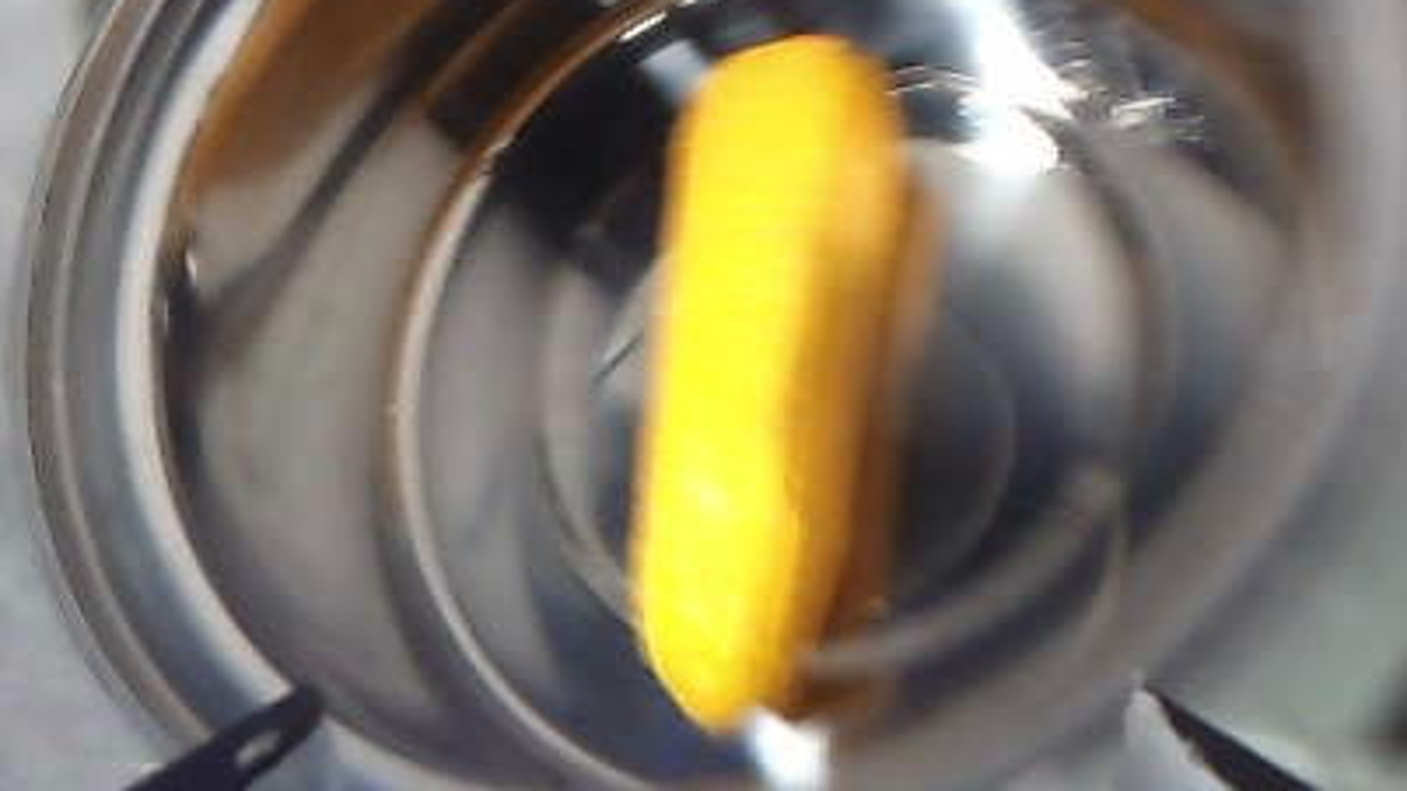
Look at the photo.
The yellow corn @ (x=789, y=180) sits 287 mm from the camera.
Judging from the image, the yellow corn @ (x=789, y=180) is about 131 mm long.
